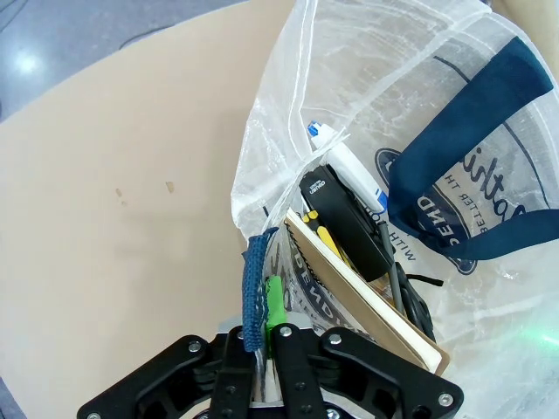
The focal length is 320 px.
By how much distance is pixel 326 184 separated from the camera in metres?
0.249

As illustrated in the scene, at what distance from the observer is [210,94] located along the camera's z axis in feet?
1.100

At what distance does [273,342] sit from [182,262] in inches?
9.59

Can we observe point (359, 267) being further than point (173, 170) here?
No

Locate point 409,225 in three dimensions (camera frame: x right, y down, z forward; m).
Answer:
(0.119, 0.011, 0.275)

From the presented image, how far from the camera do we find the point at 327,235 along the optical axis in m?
0.250

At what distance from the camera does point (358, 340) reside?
0.329 feet

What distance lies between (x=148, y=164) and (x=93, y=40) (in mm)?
1310

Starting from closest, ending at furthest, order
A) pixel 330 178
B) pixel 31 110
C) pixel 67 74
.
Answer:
pixel 330 178 < pixel 31 110 < pixel 67 74

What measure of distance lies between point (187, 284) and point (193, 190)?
0.329 feet

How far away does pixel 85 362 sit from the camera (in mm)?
301

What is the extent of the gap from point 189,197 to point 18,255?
238 mm

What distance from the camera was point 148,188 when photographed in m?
0.323

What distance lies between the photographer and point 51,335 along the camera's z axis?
0.296 metres

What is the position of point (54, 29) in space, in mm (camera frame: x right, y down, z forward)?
(-1126, -927, 1098)

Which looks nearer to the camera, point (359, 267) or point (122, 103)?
point (359, 267)

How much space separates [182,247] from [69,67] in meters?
1.359

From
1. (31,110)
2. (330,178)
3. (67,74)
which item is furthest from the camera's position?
(67,74)

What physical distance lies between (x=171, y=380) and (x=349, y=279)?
0.104 meters

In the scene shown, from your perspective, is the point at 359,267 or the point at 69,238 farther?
the point at 69,238

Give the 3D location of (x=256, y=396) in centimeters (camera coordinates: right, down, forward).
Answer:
(-0.7, 5.2, 8.0)

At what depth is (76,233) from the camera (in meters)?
0.308

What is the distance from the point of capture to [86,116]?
0.313 m
